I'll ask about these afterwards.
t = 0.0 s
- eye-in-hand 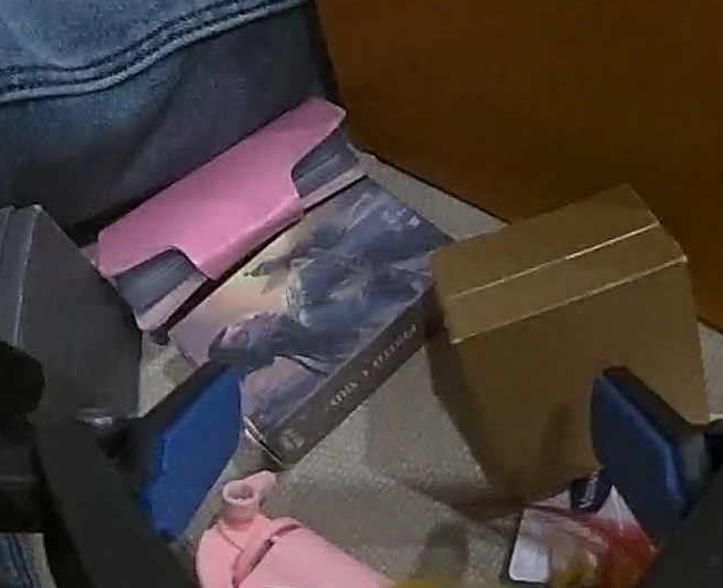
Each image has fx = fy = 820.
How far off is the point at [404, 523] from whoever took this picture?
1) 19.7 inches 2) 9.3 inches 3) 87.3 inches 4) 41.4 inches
2
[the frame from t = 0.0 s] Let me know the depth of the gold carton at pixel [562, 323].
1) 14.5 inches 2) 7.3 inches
2
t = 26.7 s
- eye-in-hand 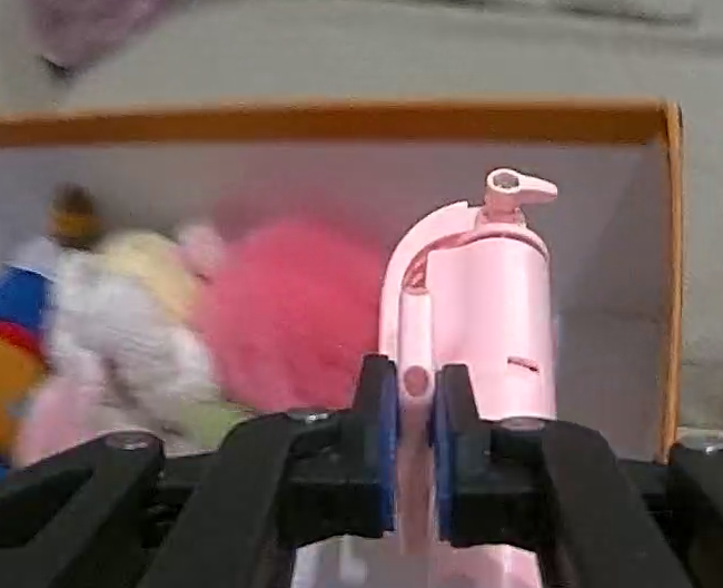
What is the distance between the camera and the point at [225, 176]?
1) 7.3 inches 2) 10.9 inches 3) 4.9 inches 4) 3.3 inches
2
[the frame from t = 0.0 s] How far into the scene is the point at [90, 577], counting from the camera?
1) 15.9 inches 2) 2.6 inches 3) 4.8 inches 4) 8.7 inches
2
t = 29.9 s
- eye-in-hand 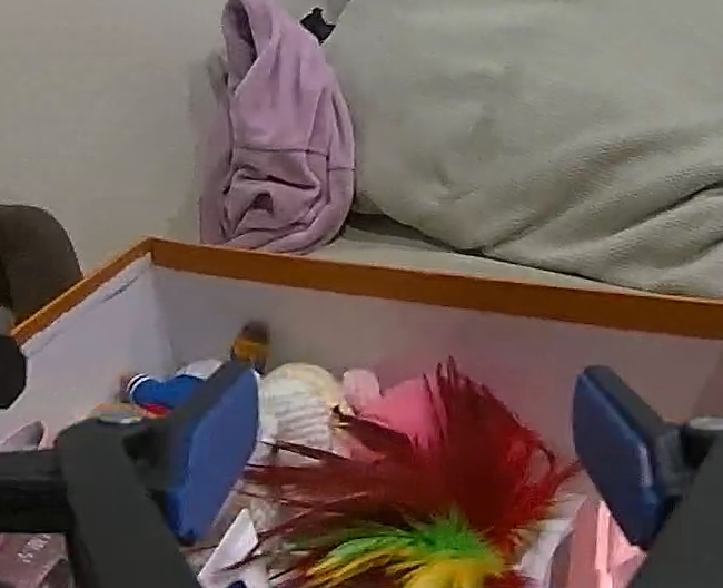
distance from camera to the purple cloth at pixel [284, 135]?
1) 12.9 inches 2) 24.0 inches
2
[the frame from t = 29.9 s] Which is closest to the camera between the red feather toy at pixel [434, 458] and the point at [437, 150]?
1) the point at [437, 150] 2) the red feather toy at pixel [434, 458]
2
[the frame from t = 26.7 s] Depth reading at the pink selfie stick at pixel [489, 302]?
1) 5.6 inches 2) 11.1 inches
1
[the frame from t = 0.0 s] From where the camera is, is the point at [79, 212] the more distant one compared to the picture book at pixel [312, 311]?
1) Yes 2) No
1
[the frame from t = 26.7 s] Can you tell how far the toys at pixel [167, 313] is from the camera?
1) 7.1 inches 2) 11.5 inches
2
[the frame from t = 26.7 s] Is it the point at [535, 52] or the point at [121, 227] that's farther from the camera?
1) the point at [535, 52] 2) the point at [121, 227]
1
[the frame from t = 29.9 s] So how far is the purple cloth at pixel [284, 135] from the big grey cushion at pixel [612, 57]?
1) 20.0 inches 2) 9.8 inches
2
